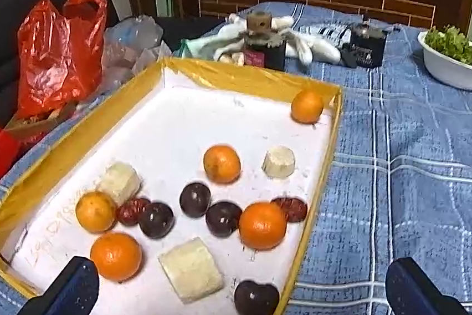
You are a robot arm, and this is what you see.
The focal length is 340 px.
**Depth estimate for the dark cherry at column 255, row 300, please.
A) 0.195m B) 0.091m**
A) 0.195m

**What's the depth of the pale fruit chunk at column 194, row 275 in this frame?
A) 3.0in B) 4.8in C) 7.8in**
C) 7.8in

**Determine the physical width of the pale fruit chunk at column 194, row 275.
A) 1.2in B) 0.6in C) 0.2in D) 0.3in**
A) 1.2in

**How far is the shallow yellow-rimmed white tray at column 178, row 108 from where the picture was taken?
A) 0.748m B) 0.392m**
B) 0.392m

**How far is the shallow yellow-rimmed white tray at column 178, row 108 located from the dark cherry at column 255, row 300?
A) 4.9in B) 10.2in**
B) 10.2in

